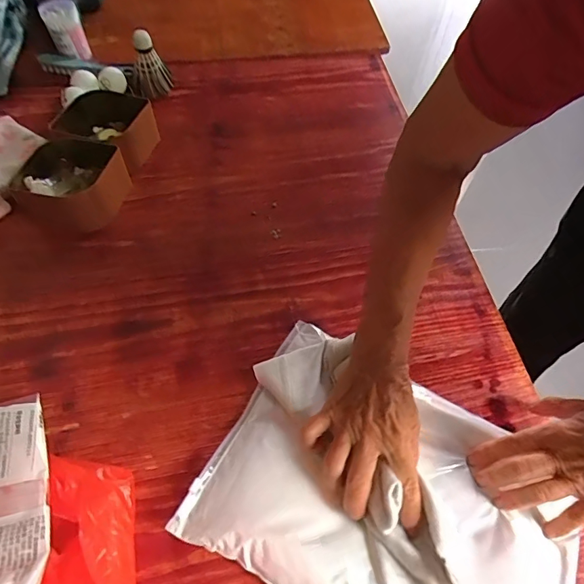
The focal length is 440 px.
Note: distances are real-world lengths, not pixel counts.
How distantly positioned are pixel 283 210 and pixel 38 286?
0.308 meters

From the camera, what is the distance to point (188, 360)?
1.512 ft

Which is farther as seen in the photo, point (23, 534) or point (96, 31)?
point (96, 31)

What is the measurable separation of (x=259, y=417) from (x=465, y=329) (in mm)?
251

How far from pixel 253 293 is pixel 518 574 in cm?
36.1

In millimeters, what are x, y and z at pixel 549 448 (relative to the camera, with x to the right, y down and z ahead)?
(218, 132, 369)

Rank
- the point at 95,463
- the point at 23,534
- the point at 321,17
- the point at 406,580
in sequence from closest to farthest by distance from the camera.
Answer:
the point at 23,534, the point at 406,580, the point at 95,463, the point at 321,17

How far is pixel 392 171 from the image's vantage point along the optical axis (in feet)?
1.165

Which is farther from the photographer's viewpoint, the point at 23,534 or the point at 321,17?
the point at 321,17

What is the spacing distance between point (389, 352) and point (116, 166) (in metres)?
0.393

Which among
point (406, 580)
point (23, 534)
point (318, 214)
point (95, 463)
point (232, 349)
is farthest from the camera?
point (318, 214)

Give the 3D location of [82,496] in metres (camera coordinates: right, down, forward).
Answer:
(-0.164, 0.160, 0.341)

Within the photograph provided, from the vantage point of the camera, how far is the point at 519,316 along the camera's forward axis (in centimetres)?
58.0

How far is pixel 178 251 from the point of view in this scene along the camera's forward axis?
53.6 centimetres

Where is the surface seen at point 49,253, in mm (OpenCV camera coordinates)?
(-292, -46, 524)

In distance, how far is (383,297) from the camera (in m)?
0.383

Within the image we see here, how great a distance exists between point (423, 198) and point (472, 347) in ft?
0.692

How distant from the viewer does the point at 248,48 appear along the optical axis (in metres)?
0.751

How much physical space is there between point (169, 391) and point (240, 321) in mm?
105

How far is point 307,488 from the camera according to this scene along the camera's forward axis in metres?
0.376

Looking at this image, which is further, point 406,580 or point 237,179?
point 237,179

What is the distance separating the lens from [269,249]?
21.35 inches

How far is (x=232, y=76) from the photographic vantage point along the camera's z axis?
0.711 m
